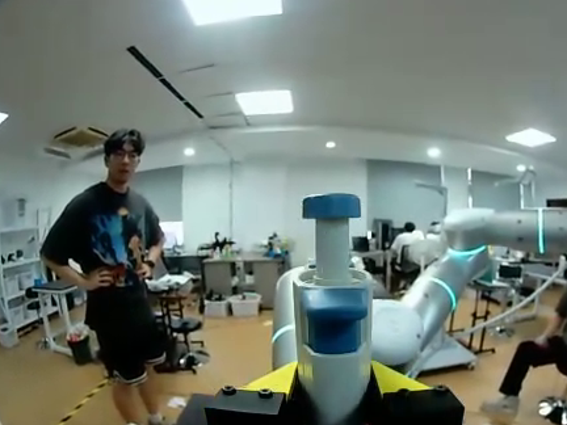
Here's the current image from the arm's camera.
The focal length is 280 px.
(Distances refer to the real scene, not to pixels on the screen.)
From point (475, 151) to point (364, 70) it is 9.8 ft.
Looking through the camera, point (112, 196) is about 3.8 ft away.
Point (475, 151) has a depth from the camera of 12.7 ft.
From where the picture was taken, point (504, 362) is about 5.4 ft away.
